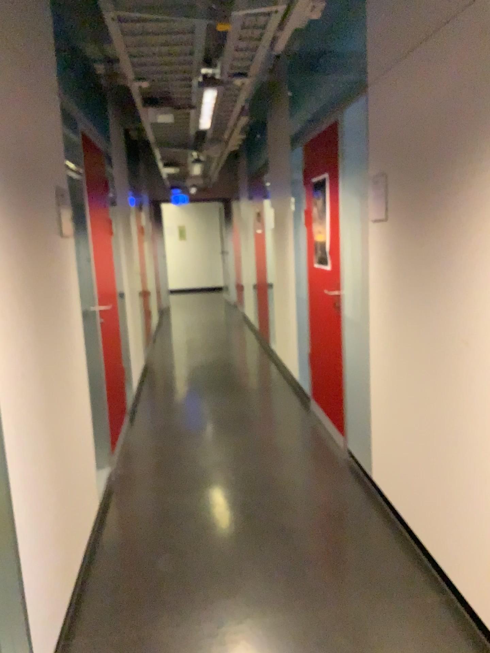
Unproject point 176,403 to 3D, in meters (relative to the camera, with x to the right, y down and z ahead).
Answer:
(-0.60, 0.74, 4.84)

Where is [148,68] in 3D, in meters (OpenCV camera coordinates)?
(-0.48, -1.26, 2.76)

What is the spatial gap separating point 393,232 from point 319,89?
7.14 feet

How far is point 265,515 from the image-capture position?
2.88m

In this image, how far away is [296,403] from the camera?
4812 millimetres

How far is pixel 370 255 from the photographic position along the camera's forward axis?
284 centimetres

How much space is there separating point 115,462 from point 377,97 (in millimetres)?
2619

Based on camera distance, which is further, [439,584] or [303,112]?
[303,112]

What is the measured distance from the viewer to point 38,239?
203 cm

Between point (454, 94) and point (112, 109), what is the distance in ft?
11.2

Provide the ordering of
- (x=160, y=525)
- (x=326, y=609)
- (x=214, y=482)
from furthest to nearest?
(x=214, y=482)
(x=160, y=525)
(x=326, y=609)

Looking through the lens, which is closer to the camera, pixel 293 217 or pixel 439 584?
pixel 439 584

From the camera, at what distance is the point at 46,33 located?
2.42 meters

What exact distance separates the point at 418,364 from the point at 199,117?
249 cm

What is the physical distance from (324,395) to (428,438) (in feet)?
5.76

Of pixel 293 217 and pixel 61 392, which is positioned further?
pixel 293 217

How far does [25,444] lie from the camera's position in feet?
5.57

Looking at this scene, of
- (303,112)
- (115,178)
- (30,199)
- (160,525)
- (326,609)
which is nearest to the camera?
(30,199)

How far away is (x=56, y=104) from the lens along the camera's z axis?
245 centimetres

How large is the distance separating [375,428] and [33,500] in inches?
72.8

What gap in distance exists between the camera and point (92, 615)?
2.18 m

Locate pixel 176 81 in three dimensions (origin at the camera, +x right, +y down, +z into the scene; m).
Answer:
(-0.36, -1.27, 2.93)

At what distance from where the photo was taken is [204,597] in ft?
7.40
